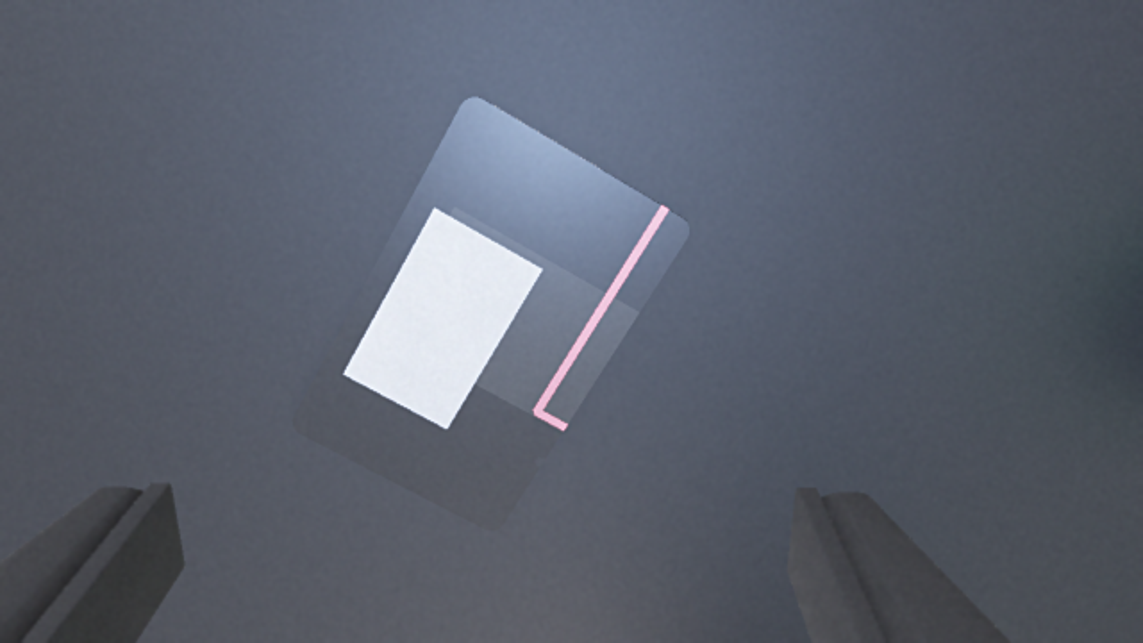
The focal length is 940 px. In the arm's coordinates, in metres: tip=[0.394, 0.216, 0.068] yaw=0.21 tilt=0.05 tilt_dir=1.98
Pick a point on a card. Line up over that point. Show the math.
Card: pixel (488, 317)
Going straight down, the gripper lands at: (531, 286)
Error right in the image ≈ -0.010 m
Error up in the image ≈ -0.007 m
Image right, in the arm's axes = (cos(yaw), sin(yaw)) = (cos(0.21), sin(0.21)) = (0.978, 0.208)
Image up, in the arm's axes = (-sin(yaw), cos(yaw)) = (-0.208, 0.978)
Move = error right × image right + error up × image up = -0.010 × (0.978, 0.208) + (-0.007) × (-0.208, 0.978) = (-0.008, -0.009) m
Target = tip + move = (0.394, 0.216) + (-0.008, -0.009) = (0.386, 0.207) m
Length of the move = √((-0.008)² + (-0.009)²) = 0.012 m
Lined up already (within 0.02 m)? 0.012 < 0.02, so yes
